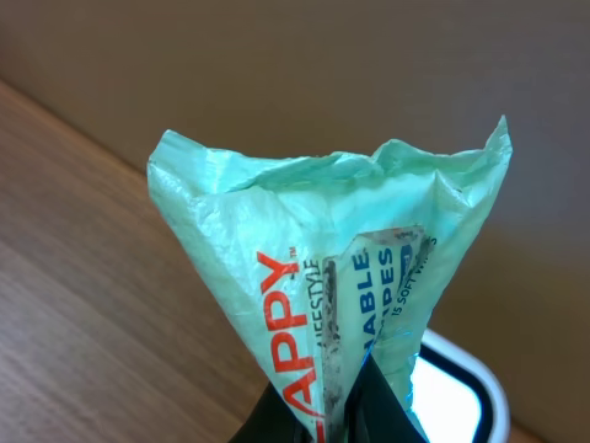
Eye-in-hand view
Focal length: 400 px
- What is the distance between the camera and the spot at (231, 358)? Report lengths in meters. Leave out the unit.
= 0.240
- distance from camera to the spot at (545, 249)? Report lengths in meters. Leave out the unit.
= 0.174
- 0.074 m: is the spot at (588, 241) farther than that from the camera? Return a boolean.
= true
